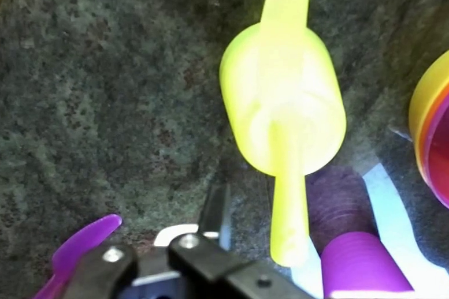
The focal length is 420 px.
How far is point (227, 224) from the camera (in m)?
0.14
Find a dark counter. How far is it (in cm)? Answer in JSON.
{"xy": [121, 98], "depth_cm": 28.5}
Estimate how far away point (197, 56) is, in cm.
27.4
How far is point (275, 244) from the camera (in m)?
0.24
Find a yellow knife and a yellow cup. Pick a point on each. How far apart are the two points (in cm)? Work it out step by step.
Yellow knife: pixel (286, 92), depth ≈ 20.1 cm
Yellow cup: pixel (324, 104), depth ≈ 20.7 cm
Gap across the image ≈ 2.0 cm
Depth gap = 20.7 - 20.1 = 0.6 cm
Straight-line distance = √(gap across the image² + depth gap²) = √(2.0² + 0.6²) = 2.1 cm
